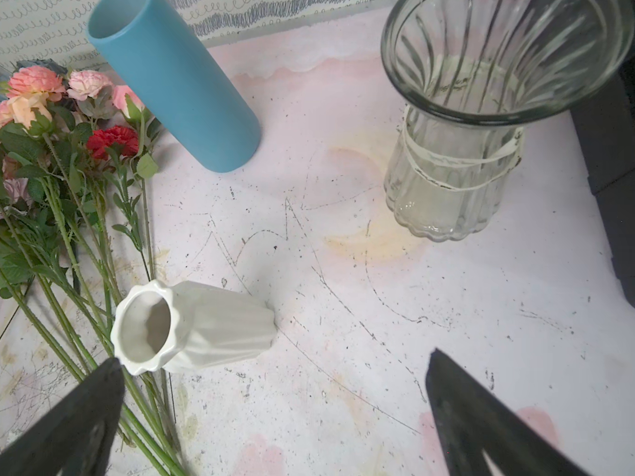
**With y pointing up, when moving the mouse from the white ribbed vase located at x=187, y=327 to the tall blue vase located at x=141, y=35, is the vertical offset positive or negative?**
Positive

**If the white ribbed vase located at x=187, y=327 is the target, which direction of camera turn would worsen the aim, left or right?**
Right

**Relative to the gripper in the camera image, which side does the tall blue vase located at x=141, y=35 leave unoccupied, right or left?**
Right

